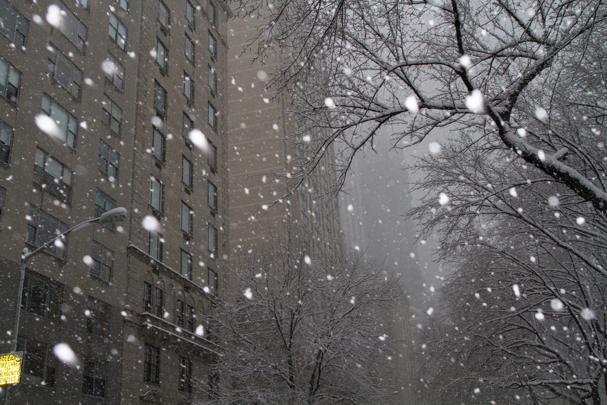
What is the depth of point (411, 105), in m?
8.289
